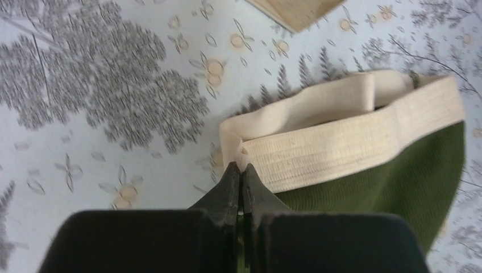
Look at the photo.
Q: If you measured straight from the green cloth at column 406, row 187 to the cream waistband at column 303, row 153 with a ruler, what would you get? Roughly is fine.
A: 103 millimeters
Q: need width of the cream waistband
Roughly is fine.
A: 63 millimeters
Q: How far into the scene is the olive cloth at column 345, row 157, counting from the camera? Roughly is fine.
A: 157 millimeters
